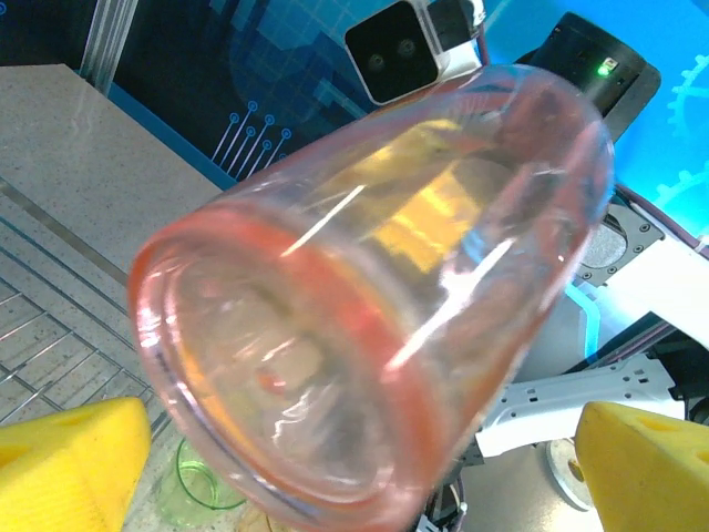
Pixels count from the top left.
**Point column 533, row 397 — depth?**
about 17.2 inches

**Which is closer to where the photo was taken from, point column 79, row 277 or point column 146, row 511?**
point column 146, row 511

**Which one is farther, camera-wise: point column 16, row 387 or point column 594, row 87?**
point column 16, row 387

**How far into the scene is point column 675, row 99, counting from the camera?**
about 22.0 inches

